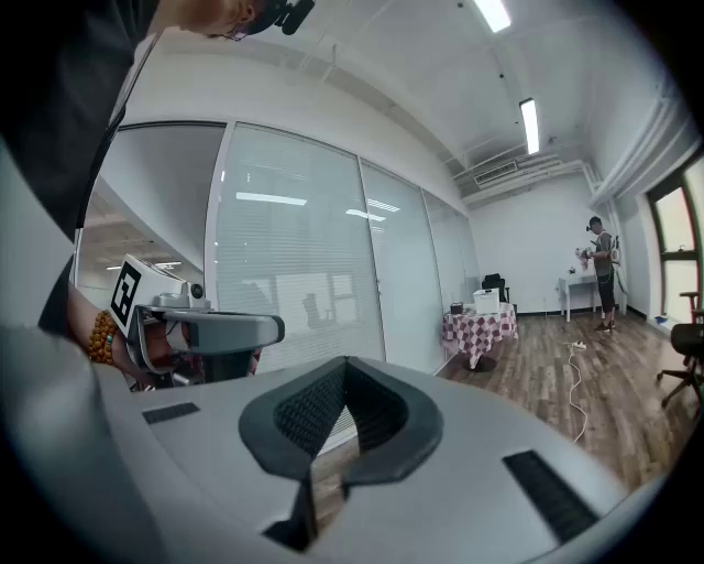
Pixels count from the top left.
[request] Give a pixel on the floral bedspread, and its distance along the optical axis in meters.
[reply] No floral bedspread visible
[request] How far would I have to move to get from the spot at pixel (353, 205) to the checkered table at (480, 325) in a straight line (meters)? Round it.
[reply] ~1.7 m
